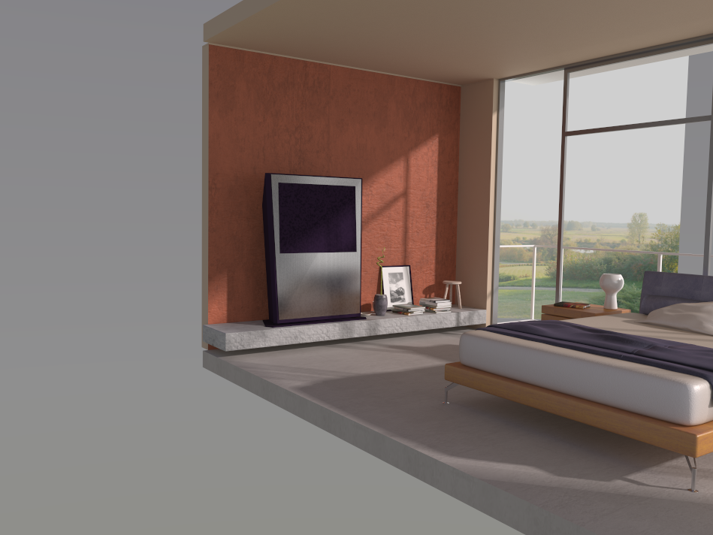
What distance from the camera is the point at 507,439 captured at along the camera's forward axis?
14.2 feet

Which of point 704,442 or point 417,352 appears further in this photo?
point 417,352

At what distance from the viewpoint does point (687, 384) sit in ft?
12.0

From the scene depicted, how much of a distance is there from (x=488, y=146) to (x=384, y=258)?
6.33 ft

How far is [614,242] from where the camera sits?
24729 millimetres

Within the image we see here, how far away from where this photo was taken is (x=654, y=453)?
13.6 ft

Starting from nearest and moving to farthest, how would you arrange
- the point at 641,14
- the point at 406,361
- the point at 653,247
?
the point at 641,14, the point at 406,361, the point at 653,247

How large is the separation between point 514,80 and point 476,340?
15.2ft

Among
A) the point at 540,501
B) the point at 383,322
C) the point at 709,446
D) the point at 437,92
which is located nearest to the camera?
the point at 540,501

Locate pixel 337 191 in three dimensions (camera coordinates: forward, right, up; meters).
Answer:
(7.28, -0.21, 0.83)

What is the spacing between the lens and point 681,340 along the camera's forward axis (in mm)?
4870

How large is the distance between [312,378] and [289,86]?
3.31 metres

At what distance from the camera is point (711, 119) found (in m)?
6.18

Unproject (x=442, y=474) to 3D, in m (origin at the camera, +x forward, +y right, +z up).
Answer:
(3.92, 0.50, -1.21)

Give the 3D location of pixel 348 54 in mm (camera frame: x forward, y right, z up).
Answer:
(7142, -89, 2289)

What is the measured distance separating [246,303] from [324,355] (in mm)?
1062

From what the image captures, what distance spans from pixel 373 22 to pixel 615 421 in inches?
155

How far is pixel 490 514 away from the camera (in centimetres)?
360

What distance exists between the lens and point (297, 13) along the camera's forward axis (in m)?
5.70

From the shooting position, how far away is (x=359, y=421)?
4659mm

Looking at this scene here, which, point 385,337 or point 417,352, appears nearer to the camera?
point 417,352

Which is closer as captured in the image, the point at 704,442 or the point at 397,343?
the point at 704,442

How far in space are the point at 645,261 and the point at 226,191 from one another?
843 inches
